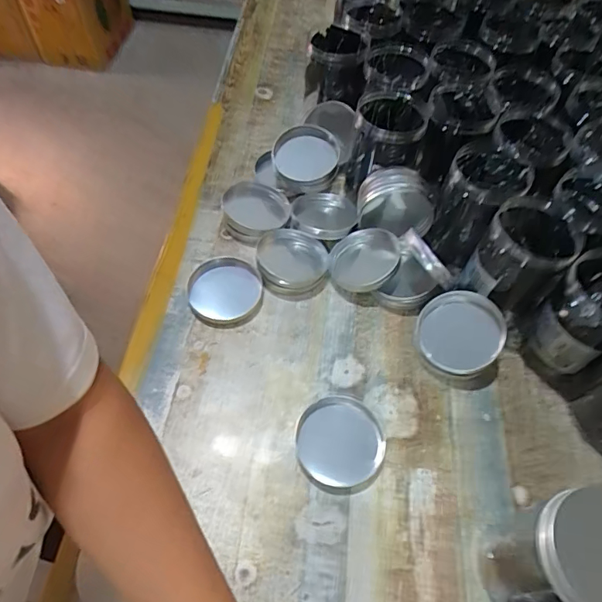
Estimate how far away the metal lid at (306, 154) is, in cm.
73.2
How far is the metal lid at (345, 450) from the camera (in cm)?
52.5
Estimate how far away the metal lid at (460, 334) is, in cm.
56.9
